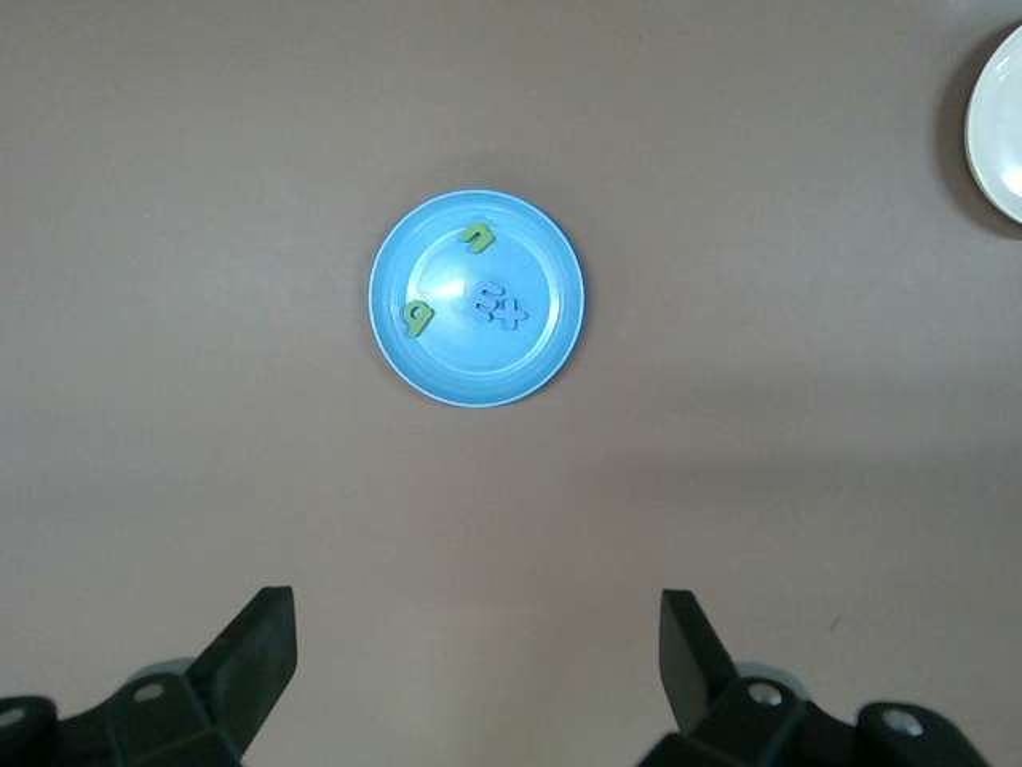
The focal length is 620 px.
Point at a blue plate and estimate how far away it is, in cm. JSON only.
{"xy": [476, 294], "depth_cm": 58.8}
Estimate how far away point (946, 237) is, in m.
0.581
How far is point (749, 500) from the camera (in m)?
0.610
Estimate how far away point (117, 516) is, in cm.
62.3
